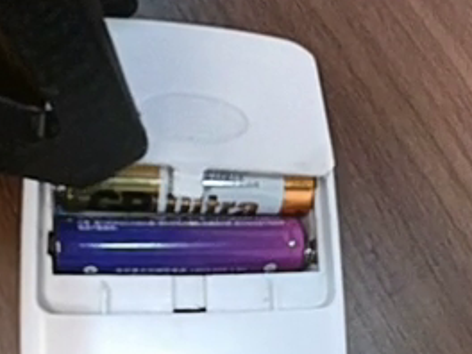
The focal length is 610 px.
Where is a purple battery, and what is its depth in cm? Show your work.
Location: (90, 245)
Opposite edges: (52, 244), (311, 244)
Span in the image = 311 - 52 = 259 px
Real span ≈ 4.4 cm
Depth = focal length * real span / span in the image = 610 * 4.4 / 259 = 10.4 cm
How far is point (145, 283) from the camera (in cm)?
9.4
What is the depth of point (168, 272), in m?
0.10
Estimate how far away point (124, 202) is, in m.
0.10
